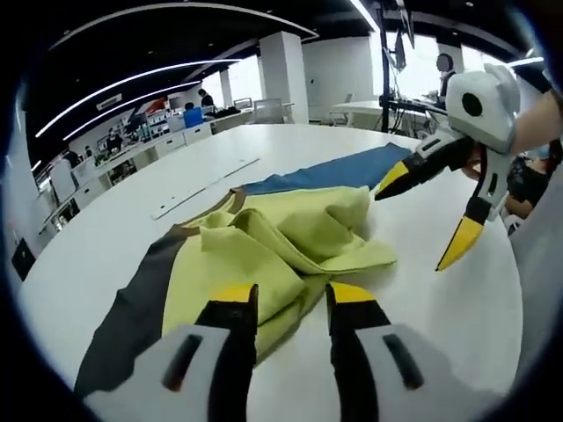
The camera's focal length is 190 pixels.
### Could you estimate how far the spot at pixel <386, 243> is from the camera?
0.184 m

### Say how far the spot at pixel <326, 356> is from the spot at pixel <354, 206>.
0.136 m

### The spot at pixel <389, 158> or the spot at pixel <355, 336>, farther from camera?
the spot at pixel <389, 158>

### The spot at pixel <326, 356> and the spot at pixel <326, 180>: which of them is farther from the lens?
the spot at pixel <326, 180>

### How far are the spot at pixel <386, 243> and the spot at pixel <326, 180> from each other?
0.165 m

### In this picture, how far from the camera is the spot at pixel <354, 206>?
0.173 m

